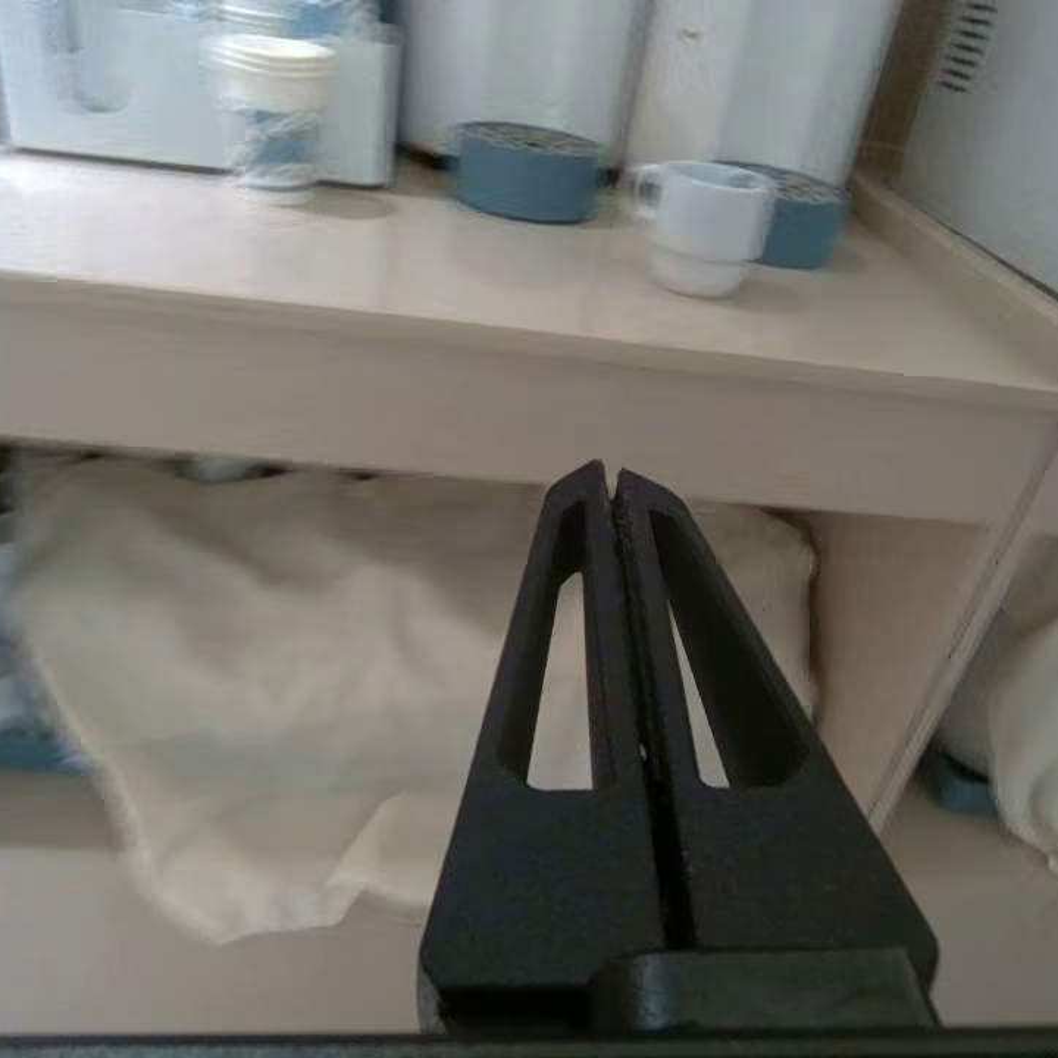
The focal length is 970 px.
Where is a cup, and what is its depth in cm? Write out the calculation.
Position in the image: (700, 200)
Edges: (647, 229), (767, 229)
Size in pixels = 767 - 647 = 120 px
True size ≈ 7.7 cm
Distance = focal length · true size / size in pixels = 970 · 7.7 / 120 = 62.2 cm
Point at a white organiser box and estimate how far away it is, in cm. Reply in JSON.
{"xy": [106, 85], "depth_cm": 68.4}
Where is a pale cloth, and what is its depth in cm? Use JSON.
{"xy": [263, 619], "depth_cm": 80.9}
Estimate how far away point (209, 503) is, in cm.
87.0
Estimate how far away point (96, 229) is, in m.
0.59
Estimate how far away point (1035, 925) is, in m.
0.94
